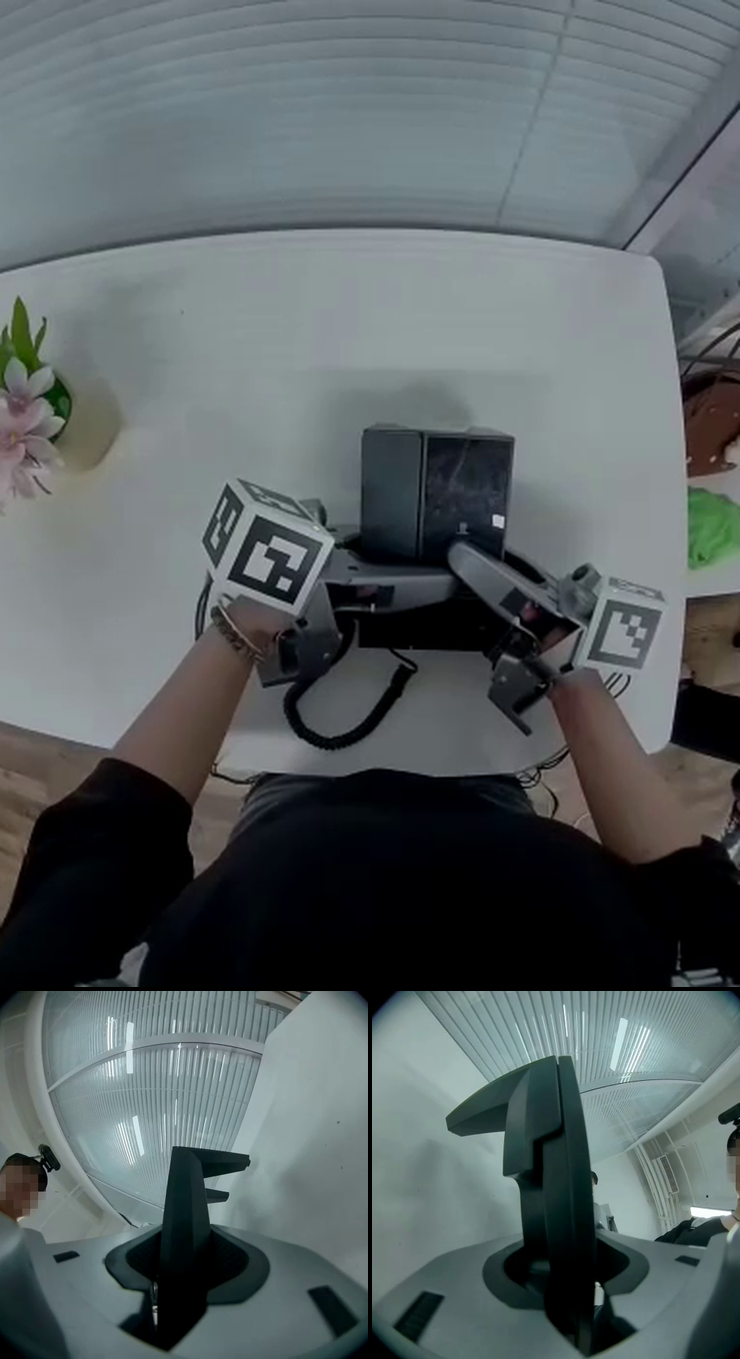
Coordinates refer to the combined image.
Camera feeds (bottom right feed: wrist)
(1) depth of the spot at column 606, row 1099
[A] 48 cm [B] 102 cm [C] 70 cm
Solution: A
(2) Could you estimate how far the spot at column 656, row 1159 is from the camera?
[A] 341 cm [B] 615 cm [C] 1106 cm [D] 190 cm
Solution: D
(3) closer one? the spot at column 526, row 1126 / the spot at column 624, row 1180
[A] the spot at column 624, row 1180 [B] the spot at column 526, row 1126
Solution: B
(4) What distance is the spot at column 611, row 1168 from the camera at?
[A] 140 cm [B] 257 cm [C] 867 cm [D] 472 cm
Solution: B
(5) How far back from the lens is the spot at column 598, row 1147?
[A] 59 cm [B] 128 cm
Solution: B
